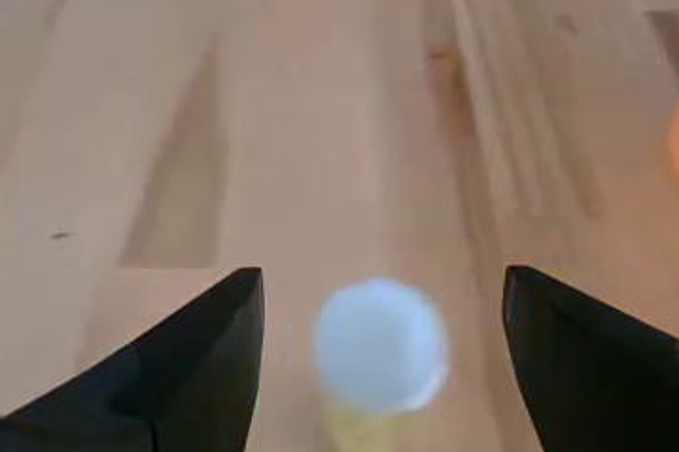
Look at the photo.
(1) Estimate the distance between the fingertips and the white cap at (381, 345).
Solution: 1.6 centimeters
